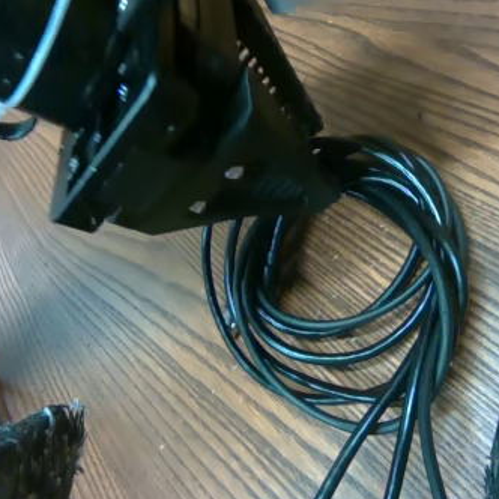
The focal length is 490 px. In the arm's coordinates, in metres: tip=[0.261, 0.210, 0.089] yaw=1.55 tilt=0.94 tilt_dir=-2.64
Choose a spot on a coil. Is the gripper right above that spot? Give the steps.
Coil: at (341, 304)
Where the gripper would land: (452, 433)
Gap right in the picture ≈ -0.044 m
Gap up in the picture ≈ 0.054 m
Picture right, in the arm's axes = (cos(yaw), sin(yaw)) = (cos(1.55), sin(1.55)) = (0.021, 1.000)
Picture up, in the arm's axes = (-sin(yaw), cos(yaw)) = (-1.000, 0.021)
Move = gap right × picture right + gap up × picture up = -0.044 × (0.021, 1.000) + 0.054 × (-1.000, 0.021) = (-0.055, -0.043) m
Goal = tip + move = (0.261, 0.210) + (-0.055, -0.043) = (0.206, 0.167) m
Length of the move = √((-0.055)² + (-0.043)²) = 0.070 m
Lined up (within 0.02 m)? 0.070 ≥ 0.02, so no
